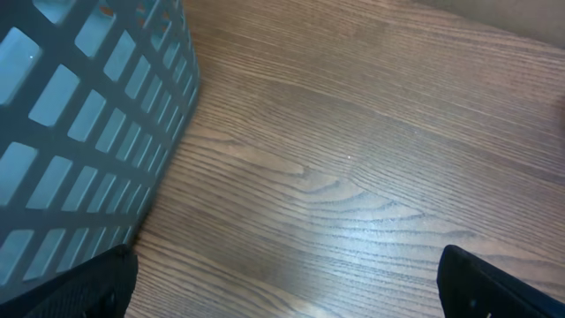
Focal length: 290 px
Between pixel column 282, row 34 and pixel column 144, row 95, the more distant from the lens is pixel column 282, row 34.
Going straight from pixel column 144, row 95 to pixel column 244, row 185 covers 14.3 cm.
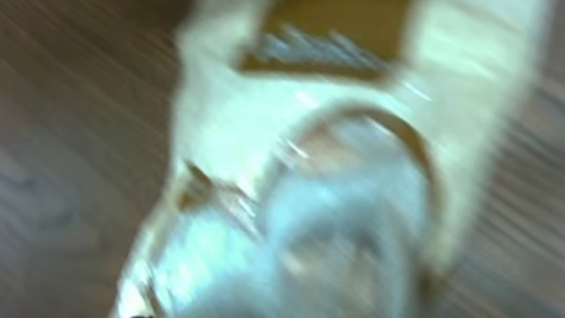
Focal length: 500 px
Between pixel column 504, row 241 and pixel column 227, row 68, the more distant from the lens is pixel column 227, row 68.
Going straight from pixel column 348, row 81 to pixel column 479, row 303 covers 9.5 cm.
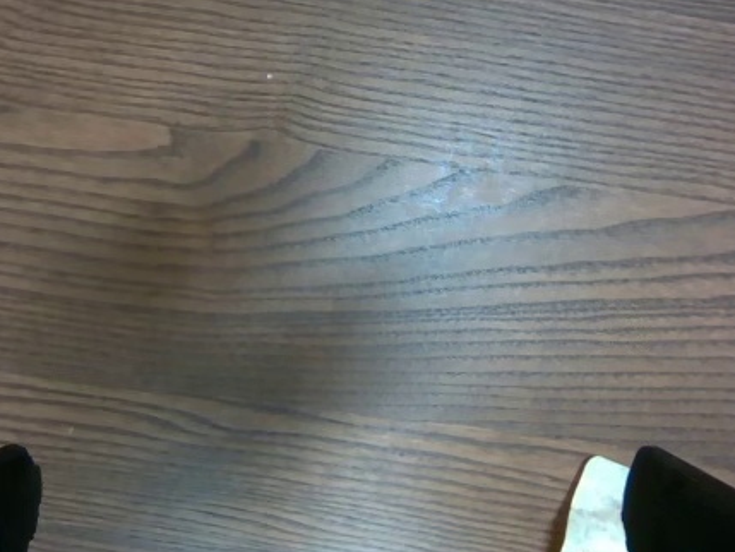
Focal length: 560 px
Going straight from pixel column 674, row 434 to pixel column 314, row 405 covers 17.6 cm.
